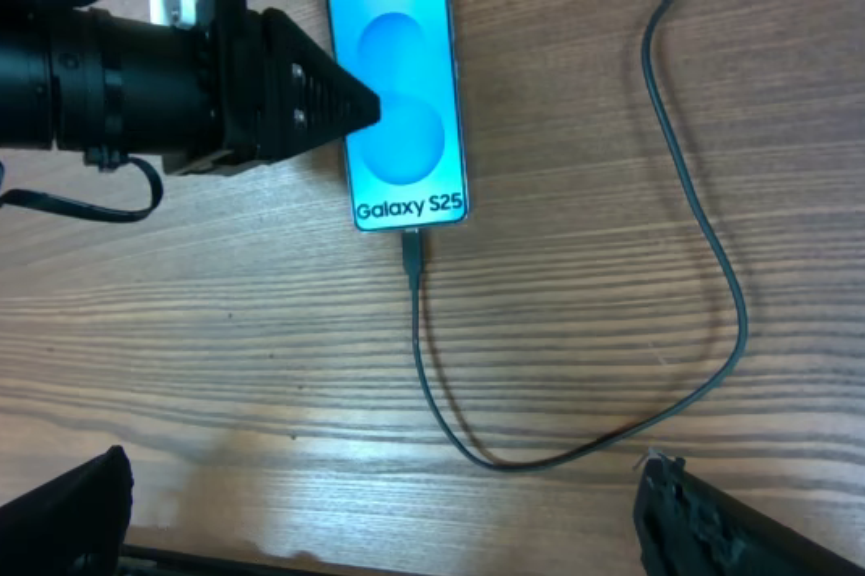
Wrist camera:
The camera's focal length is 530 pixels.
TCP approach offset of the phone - 10.2 inches
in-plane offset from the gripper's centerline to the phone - 0.1 inches right, then 3.2 inches up
